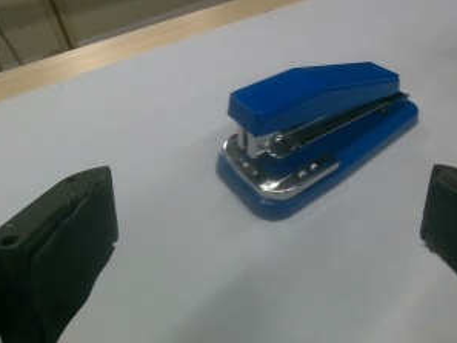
Q: The blue stapler — depth in centimeters? A rough figure will do.
A: 17
Q: Please tell me how long the blue stapler is. (in centimeters) A rough figure will do.
A: 12
